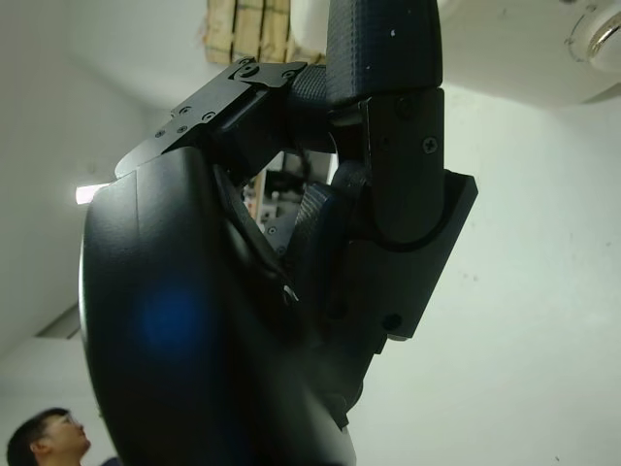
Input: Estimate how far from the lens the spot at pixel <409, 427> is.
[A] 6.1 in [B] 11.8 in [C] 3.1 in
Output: [B]
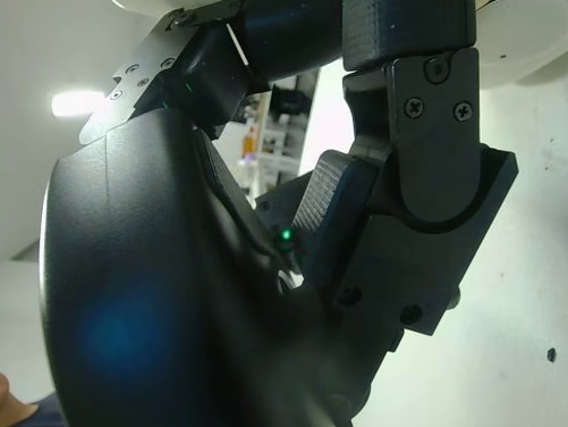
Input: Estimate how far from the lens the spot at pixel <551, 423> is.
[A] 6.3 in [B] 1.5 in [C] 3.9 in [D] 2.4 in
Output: [C]
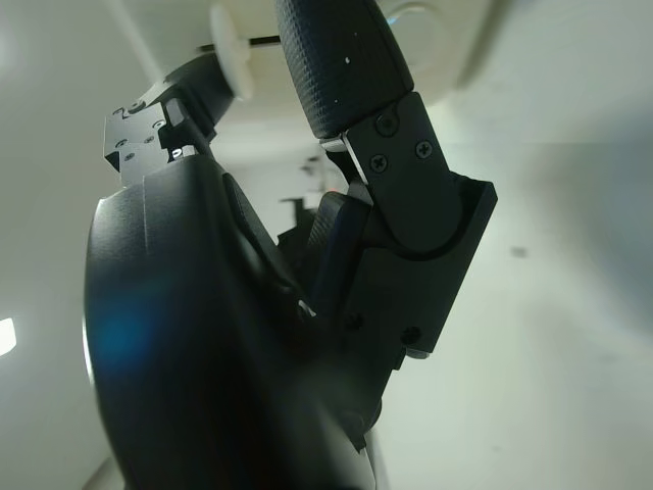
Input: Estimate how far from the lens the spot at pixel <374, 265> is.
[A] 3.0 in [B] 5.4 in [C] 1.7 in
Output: [A]
